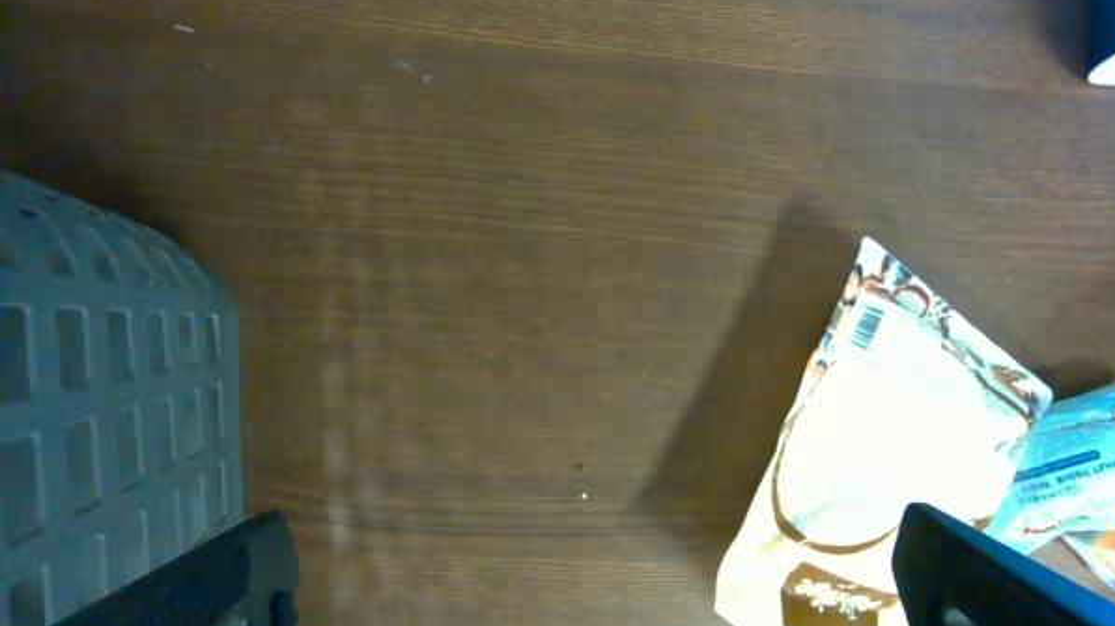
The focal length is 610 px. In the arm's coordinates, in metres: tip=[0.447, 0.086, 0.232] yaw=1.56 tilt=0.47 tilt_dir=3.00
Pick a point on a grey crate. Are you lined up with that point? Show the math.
Grey crate: at (118, 316)
Where the gripper would land: (568, 389)
Gap right in the image ≈ -0.162 m
Gap up in the image ≈ 0.035 m
Image right, in the arm's axes = (cos(yaw), sin(yaw)) = (cos(1.56), sin(1.56)) = (0.011, 1.000)
Image up, in the arm's axes = (-sin(yaw), cos(yaw)) = (-1.000, 0.011)
Move = gap right × image right + gap up × image up = -0.162 × (0.011, 1.000) + 0.035 × (-1.000, 0.011) = (-0.037, -0.162) m
Goal = tip + move = (0.447, 0.086) + (-0.037, -0.162) = (0.410, -0.076) m
Distance to move = √((-0.037)² + (-0.162)²) = 0.166 m
Lined up (within 0.02 m)? 0.166 ≥ 0.02, so no
